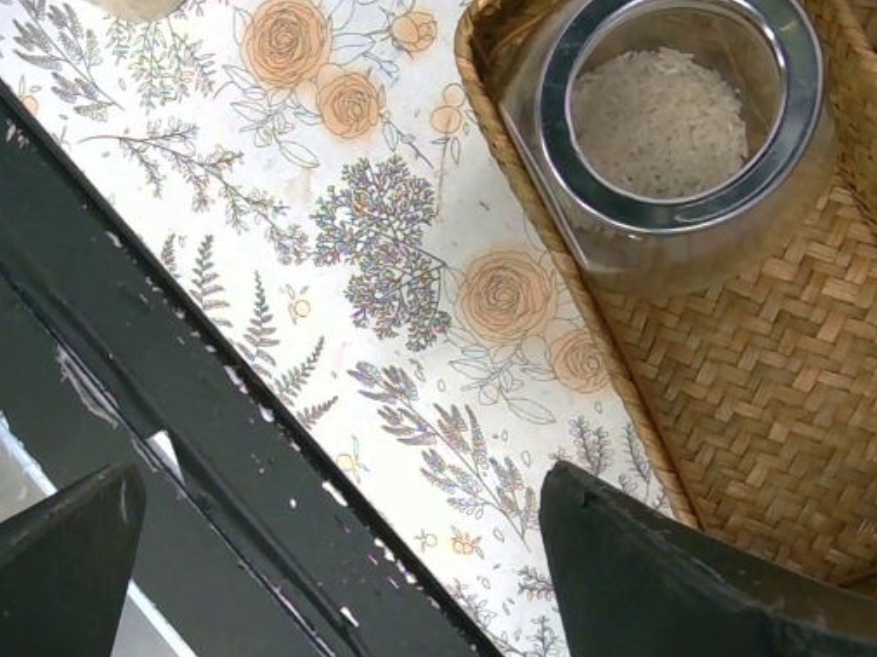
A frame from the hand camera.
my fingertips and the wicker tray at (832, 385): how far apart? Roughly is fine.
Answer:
23 centimeters
